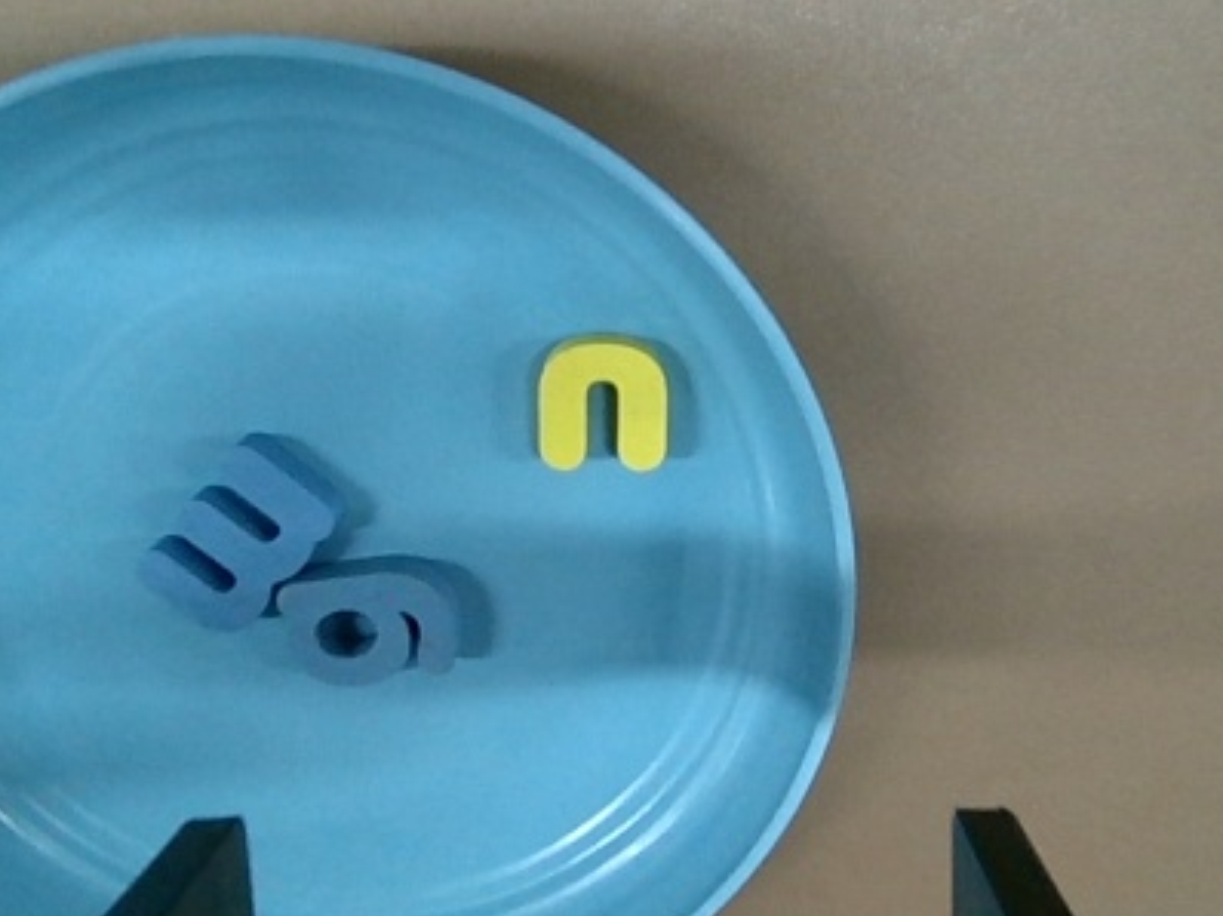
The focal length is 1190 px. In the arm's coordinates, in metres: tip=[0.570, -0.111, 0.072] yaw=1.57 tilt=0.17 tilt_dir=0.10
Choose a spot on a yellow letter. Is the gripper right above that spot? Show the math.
Yellow letter: at (619, 361)
Spot straight below the gripper: (616, 598)
Error right in the image ≈ 0.002 m
Error up in the image ≈ 0.049 m
Image right, in the arm's axes = (cos(yaw), sin(yaw)) = (cos(1.57), sin(1.57)) = (0.001, 1.000)
Image up, in the arm's axes = (-sin(yaw), cos(yaw)) = (-1.000, 0.001)
Move = error right × image right + error up × image up = 0.002 × (0.001, 1.000) + 0.049 × (-1.000, 0.001) = (-0.049, 0.002) m
Goal = tip + move = (0.570, -0.111) + (-0.049, 0.002) = (0.521, -0.109) m
Distance to move = √((-0.049)² + 0.002²) = 0.049 m
Lined up (within 0.02 m)? 0.049 ≥ 0.02, so no
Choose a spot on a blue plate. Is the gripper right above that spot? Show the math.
Blue plate: at (155, 253)
Spot straight below the gripper: (616, 598)
Error right in the image ≈ -0.080 m
Error up in the image ≈ 0.069 m
Image right, in the arm's axes = (cos(yaw), sin(yaw)) = (cos(1.57), sin(1.57)) = (0.001, 1.000)
Image up, in the arm's axes = (-sin(yaw), cos(yaw)) = (-1.000, 0.001)
Move = error right × image right + error up × image up = -0.080 × (0.001, 1.000) + 0.069 × (-1.000, 0.001) = (-0.069, -0.080) m
Goal = tip + move = (0.570, -0.111) + (-0.069, -0.080) = (0.501, -0.191) m
Distance to move = √((-0.069)² + (-0.080)²) = 0.106 m
Lined up (within 0.02 m)? 0.106 ≥ 0.02, so no
